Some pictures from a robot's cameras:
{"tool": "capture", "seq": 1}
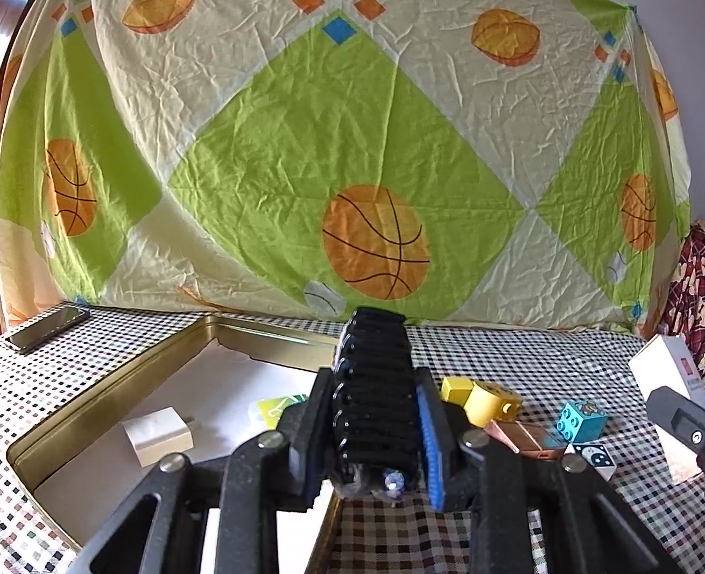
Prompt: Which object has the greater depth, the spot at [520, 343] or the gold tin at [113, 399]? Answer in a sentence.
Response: The more distant is the spot at [520, 343].

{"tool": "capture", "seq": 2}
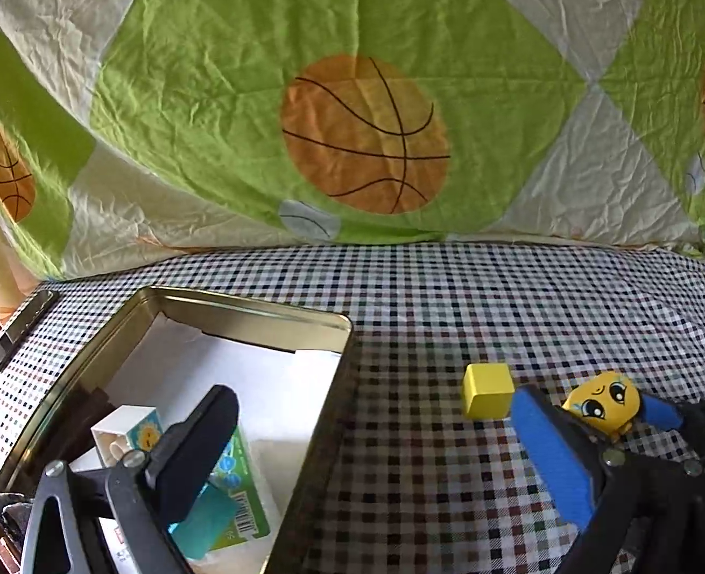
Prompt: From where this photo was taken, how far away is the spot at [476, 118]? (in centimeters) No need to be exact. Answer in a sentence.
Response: I'd say 26 centimetres.

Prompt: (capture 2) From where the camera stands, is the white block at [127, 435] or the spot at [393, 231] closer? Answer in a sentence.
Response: The white block at [127, 435] is nearer.

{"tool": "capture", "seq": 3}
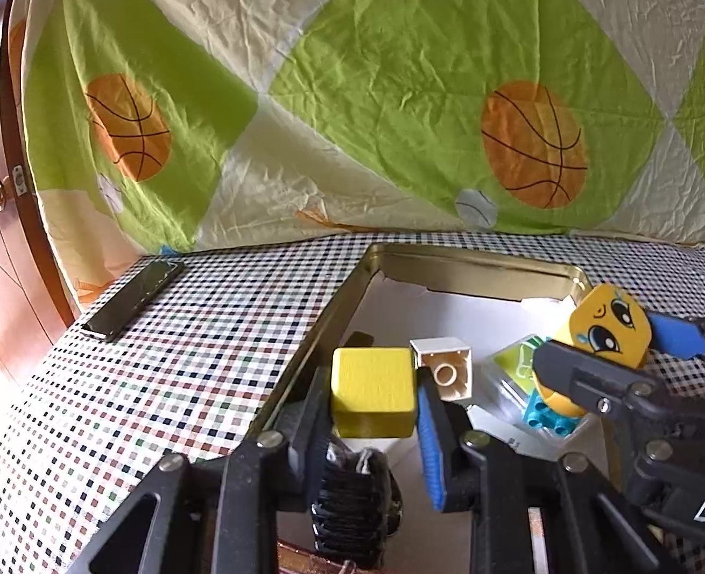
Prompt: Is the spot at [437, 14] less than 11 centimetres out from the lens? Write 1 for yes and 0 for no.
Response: 0

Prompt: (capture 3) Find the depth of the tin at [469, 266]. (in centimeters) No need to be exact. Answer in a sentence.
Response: The depth is 28 centimetres.

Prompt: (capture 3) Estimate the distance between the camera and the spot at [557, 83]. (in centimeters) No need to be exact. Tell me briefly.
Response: Around 27 centimetres.

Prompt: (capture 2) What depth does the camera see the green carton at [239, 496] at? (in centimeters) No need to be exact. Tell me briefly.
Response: Close to 13 centimetres.

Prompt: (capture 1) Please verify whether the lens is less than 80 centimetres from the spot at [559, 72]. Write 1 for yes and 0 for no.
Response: 1

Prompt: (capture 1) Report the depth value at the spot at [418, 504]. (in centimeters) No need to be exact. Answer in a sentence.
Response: It's about 18 centimetres away.

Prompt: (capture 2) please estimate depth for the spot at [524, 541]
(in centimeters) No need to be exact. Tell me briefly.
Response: 12 centimetres, roughly.

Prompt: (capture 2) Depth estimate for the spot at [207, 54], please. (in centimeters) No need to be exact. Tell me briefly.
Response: Roughly 22 centimetres.

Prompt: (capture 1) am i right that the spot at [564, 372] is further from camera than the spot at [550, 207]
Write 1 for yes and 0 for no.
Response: 0

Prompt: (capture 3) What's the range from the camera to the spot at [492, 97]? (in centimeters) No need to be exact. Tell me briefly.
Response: Approximately 29 centimetres.

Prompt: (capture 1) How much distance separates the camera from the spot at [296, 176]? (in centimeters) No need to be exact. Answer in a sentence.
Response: Its depth is about 41 centimetres.

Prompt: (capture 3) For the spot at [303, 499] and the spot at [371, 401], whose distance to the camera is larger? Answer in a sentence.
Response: That's the spot at [371, 401].

